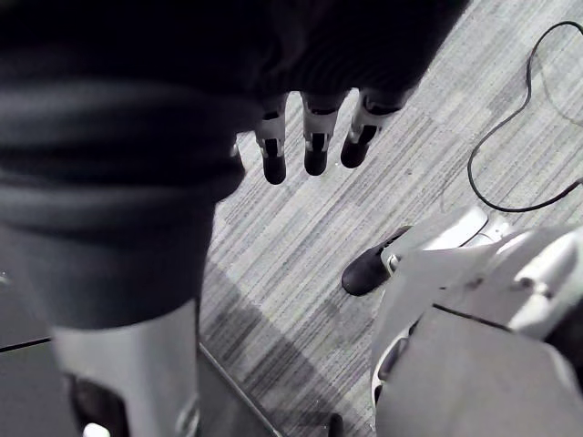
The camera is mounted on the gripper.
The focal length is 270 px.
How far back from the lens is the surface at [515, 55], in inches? Approximately 23 in.
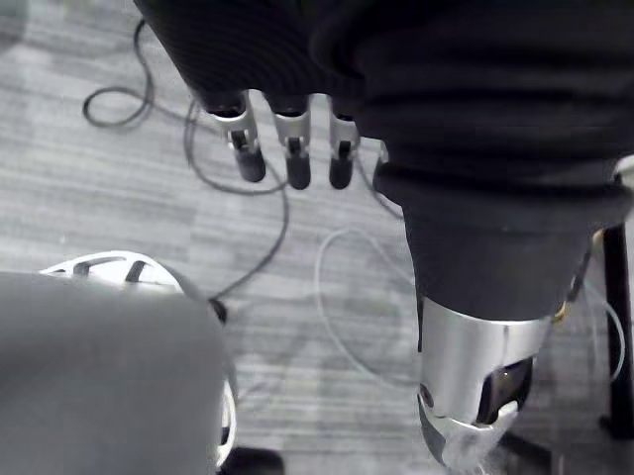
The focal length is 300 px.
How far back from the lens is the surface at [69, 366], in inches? Approximately 3 in.
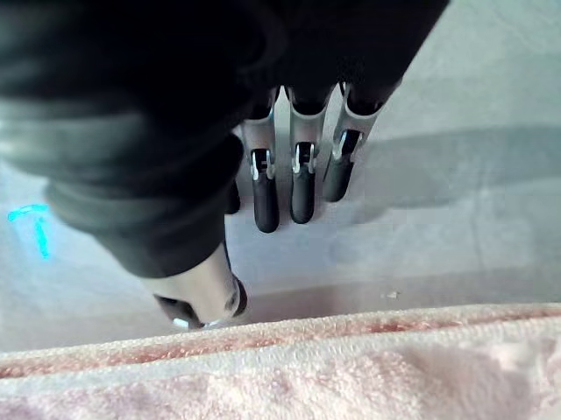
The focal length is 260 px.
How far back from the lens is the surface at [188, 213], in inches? Approximately 2 in.
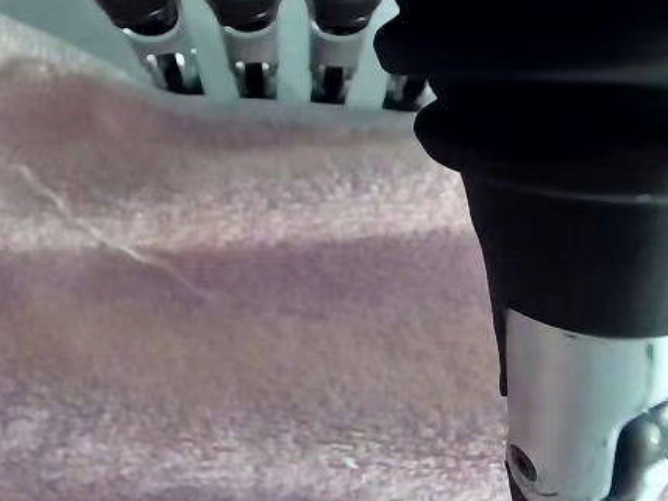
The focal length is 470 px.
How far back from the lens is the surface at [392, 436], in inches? Approximately 5 in.
